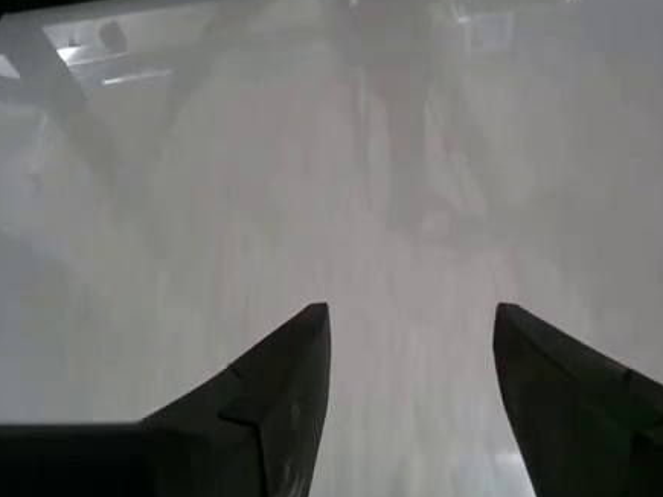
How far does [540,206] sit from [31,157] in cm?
33.5

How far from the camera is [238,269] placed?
265 millimetres

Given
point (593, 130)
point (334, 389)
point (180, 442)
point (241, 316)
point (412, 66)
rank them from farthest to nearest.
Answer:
point (412, 66)
point (593, 130)
point (241, 316)
point (334, 389)
point (180, 442)

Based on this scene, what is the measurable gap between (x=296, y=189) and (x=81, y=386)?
0.15m

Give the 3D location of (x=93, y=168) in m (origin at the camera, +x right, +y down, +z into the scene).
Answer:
(-0.156, -0.053, 0.332)

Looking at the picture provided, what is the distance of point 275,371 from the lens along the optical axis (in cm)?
7.2

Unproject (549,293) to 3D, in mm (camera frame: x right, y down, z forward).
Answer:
(104, 22, 228)

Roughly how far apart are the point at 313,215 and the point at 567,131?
162mm

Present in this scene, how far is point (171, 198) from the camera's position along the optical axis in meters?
0.30

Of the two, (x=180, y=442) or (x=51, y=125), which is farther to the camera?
(x=51, y=125)

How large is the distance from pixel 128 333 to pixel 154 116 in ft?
0.57

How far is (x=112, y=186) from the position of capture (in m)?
0.32

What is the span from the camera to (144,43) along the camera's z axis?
1.371 feet

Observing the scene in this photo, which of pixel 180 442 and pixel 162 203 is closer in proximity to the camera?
pixel 180 442

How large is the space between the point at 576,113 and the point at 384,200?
0.14 metres

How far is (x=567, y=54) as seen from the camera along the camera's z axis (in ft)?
1.08

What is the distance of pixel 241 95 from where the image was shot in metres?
0.36

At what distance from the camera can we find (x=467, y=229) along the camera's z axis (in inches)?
10.13

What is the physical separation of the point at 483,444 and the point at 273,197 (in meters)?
0.17

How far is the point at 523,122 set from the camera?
0.30 meters

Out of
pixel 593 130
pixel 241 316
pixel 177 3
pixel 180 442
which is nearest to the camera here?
pixel 180 442

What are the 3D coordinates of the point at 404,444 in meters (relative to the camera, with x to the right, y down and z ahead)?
(0.030, 0.080, 0.200)
